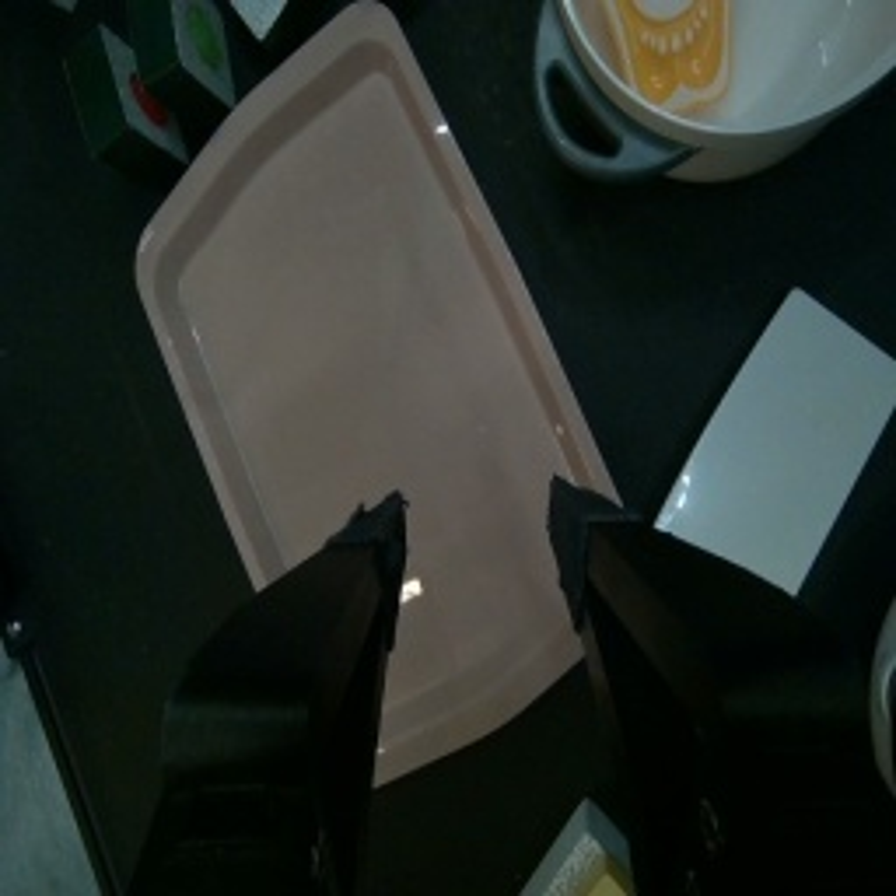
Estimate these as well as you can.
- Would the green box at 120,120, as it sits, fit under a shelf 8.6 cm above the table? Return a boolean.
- True
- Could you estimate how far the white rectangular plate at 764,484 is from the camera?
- 20.0 cm.
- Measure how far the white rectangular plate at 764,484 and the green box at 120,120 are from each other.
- 27.6 cm.
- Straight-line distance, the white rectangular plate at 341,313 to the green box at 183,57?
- 9.8 cm.
